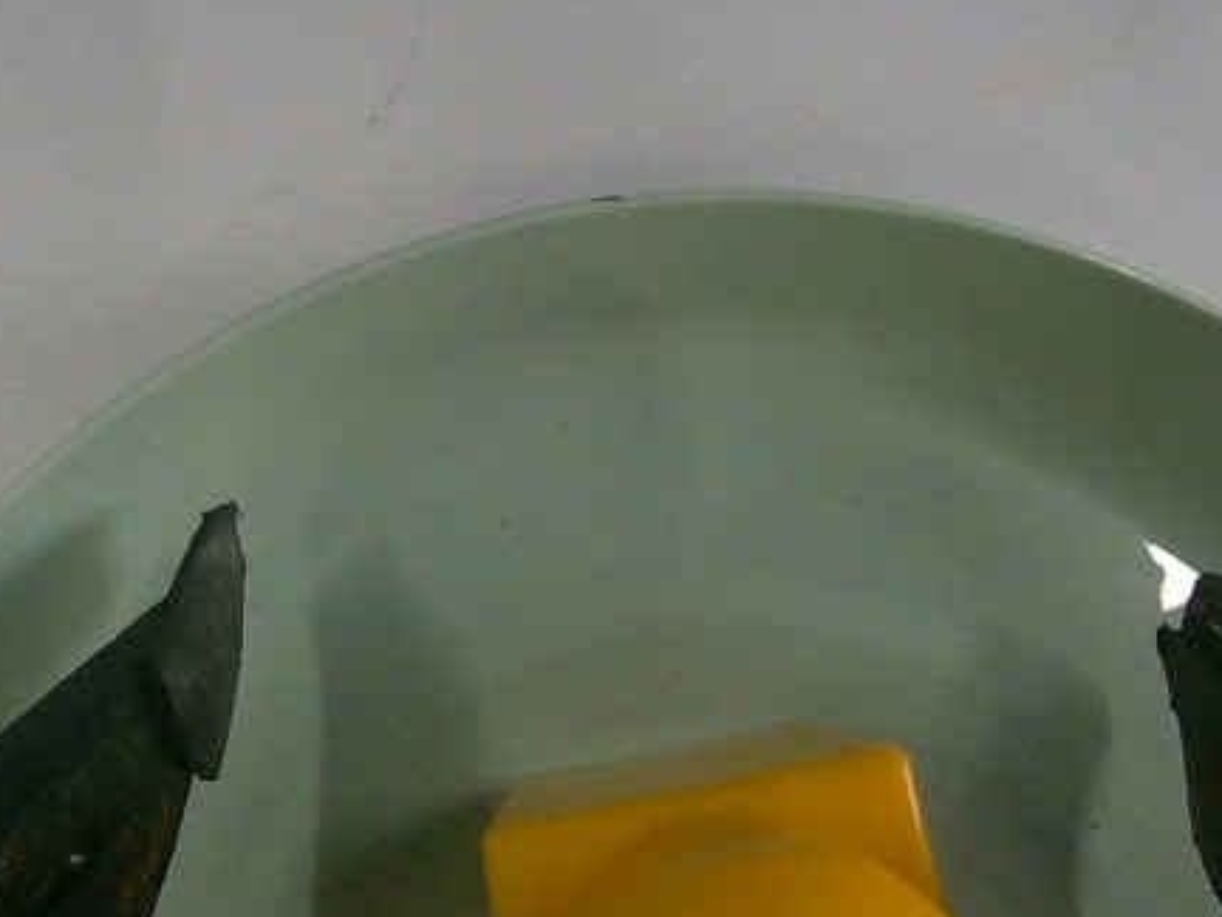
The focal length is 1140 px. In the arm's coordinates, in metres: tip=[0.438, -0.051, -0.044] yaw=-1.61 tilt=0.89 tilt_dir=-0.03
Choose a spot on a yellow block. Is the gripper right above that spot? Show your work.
Yellow block: pixel (725, 895)
Where the gripper would land: (679, 657)
Offset right in the picture ≈ 0.001 m
Offset up in the picture ≈ -0.019 m
Picture right, in the arm's axes = (cos(yaw), sin(yaw)) = (cos(-1.61), sin(-1.61)) = (-0.039, -0.999)
Picture up, in the arm's axes = (-sin(yaw), cos(yaw)) = (0.999, -0.039)
Move = offset right × picture right + offset up × picture up = 0.001 × (-0.039, -0.999) + (-0.019) × (0.999, -0.039) = (-0.019, 0.000) m
New position = tip + move = (0.438, -0.051) + (-0.019, 0.000) = (0.419, -0.051) m
Length of the move = √((-0.019)² + 0.000²) = 0.019 m
Lined up (within 0.02 m)? 0.019 < 0.02, so yes
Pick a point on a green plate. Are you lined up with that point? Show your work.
Green plate: pixel (654, 386)
Where the gripper would land: (679, 657)
Offset right in the picture ≈ -0.001 m
Offset up in the picture ≈ 0.027 m
Picture right, in the arm's axes = (cos(yaw), sin(yaw)) = (cos(-1.61), sin(-1.61)) = (-0.039, -0.999)
Picture up, in the arm's axes = (-sin(yaw), cos(yaw)) = (0.999, -0.039)
Move = offset right × picture right + offset up × picture up = -0.001 × (-0.039, -0.999) + 0.027 × (0.999, -0.039) = (0.027, 0.000) m
New position = tip + move = (0.438, -0.051) + (0.027, 0.000) = (0.465, -0.051) m
Length of the move = √(0.027² + 0.000²) = 0.027 m
Lined up (within 0.02 m)? 0.027 ≥ 0.02, so no
